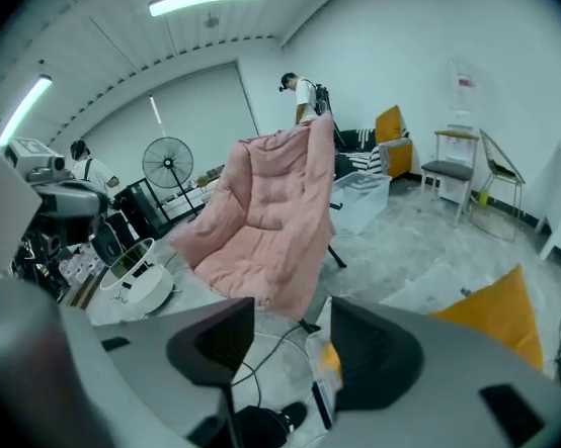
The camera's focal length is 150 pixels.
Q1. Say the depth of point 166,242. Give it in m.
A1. 2.16 m.

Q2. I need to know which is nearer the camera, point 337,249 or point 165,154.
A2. Point 337,249.

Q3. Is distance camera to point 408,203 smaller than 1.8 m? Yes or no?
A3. Yes.

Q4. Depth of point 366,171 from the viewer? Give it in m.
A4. 1.42 m.

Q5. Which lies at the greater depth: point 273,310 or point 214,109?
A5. Point 214,109.

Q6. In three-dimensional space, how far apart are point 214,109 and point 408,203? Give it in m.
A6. 3.43 m.

